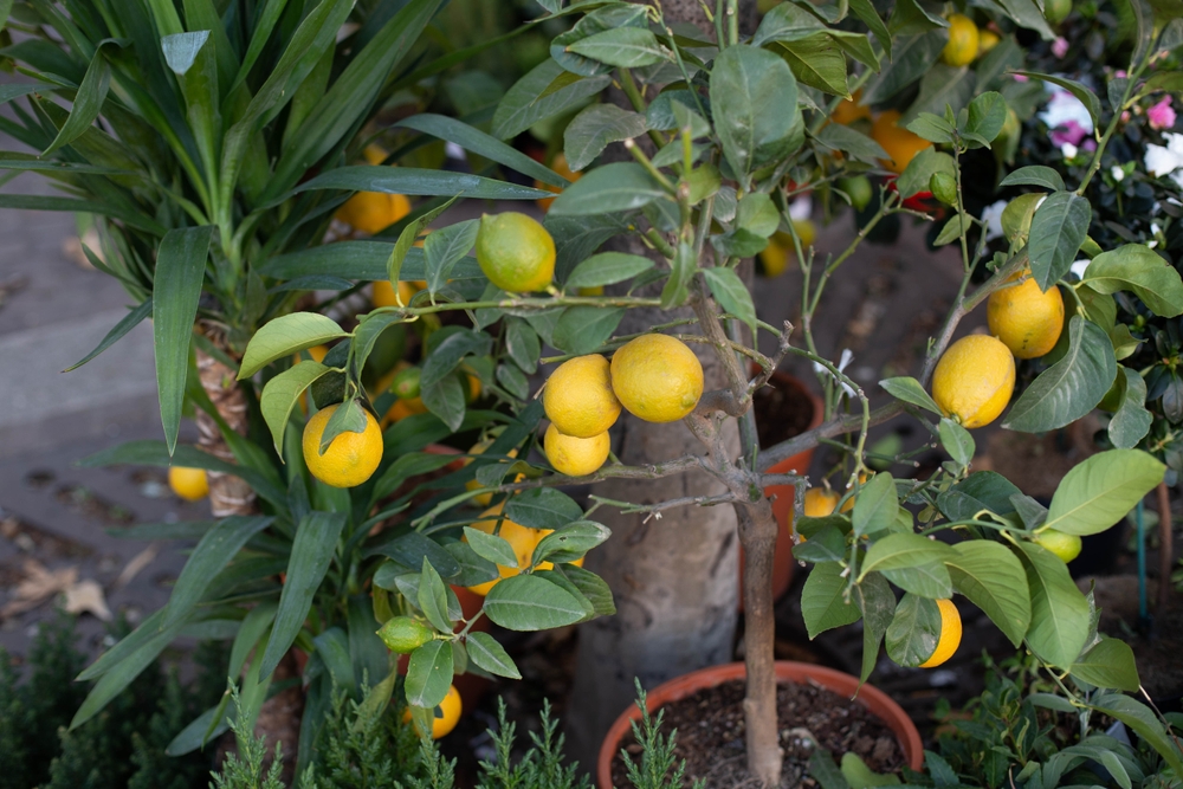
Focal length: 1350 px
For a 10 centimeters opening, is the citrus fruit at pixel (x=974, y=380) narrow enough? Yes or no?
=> Yes.
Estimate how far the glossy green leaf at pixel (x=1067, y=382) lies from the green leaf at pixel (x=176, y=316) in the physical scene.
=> About 65.4 centimeters.
